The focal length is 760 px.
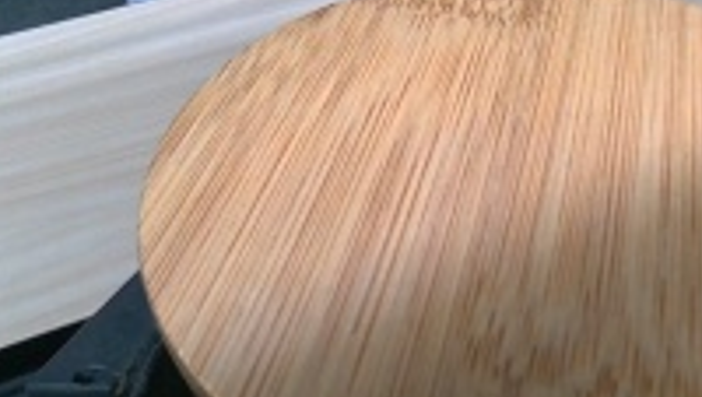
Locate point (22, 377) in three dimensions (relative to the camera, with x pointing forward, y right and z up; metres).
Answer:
(0.173, -0.073, -0.040)

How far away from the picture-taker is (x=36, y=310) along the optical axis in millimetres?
212

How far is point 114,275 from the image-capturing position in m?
0.219

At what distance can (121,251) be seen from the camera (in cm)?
22.7

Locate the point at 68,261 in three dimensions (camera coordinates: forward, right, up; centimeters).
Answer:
(22.5, -8.1, -1.9)

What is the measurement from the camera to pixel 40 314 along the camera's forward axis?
0.211 meters

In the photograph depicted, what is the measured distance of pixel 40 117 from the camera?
279 mm

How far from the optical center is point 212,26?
1.038 ft

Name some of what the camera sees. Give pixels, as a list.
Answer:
- round bamboo lid (552, 258)

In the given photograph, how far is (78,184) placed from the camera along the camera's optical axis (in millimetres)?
251

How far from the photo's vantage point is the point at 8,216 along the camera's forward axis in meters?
0.242
